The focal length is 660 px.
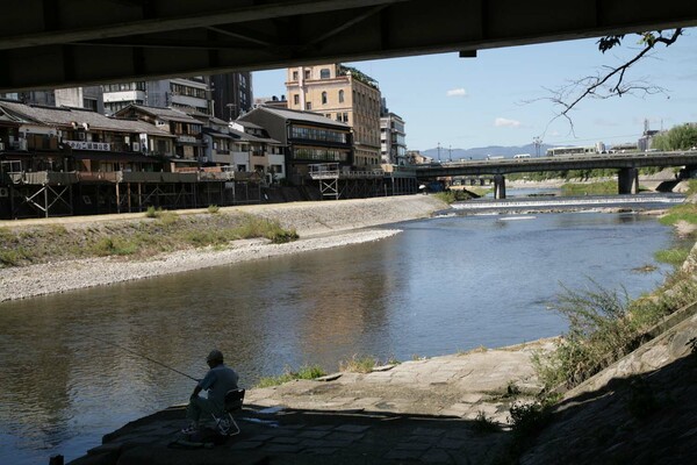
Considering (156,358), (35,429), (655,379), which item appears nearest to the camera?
(655,379)

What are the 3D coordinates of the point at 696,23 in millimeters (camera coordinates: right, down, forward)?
(4569, -2738, 8703)

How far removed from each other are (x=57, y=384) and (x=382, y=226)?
190 ft

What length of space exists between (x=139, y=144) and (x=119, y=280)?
33.0 metres

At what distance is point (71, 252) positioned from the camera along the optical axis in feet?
128

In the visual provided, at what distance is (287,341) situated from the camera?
20375 millimetres

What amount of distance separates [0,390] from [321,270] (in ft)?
73.7

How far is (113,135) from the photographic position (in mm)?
61812

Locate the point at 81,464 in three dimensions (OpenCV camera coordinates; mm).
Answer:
(-3658, 3180, 9094)

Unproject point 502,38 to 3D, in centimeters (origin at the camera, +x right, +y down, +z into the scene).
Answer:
(220, -276, 946)

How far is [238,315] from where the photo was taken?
2503 centimetres

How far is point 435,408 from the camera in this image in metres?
10.6

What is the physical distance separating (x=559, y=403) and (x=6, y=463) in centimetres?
912

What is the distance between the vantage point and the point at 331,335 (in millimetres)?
20891

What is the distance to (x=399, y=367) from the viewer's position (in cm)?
1409

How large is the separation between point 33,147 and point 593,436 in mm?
53350

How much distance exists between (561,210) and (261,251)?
151 feet

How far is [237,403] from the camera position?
9.02 m

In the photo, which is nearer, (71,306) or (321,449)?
(321,449)

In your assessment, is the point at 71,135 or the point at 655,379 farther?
the point at 71,135

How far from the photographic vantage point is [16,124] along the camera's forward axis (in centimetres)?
4975

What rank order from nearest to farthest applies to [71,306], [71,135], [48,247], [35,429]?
[35,429] → [71,306] → [48,247] → [71,135]
